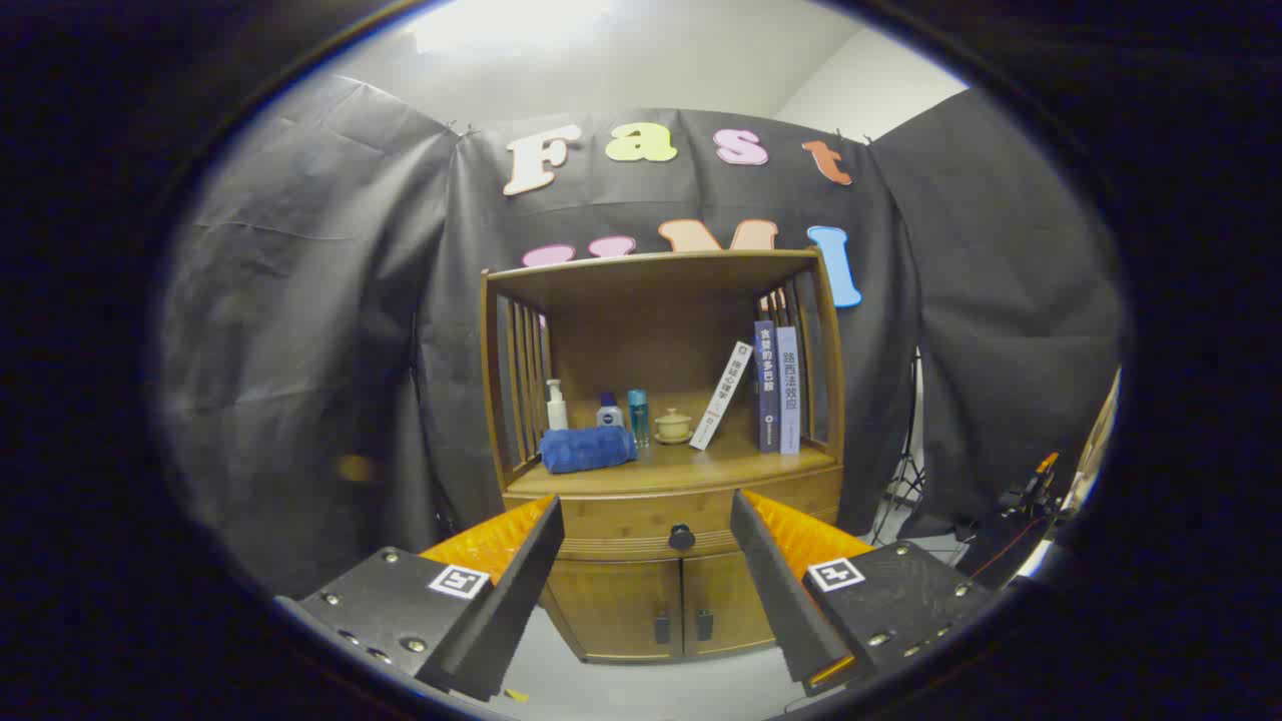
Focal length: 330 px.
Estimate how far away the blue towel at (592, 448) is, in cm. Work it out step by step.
Real size ≈ 17.0 cm
Edges: (541, 452), (635, 446)
Size in pixels = sqrt((635 - 541)^2 + (452 - 446)^2) = 94 px
Depth = focal length * real size / size in pixels = 330 * 17.0 / 94 = 59.7 cm
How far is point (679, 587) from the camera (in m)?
0.44
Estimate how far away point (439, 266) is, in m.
0.76
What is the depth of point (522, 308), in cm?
62.4
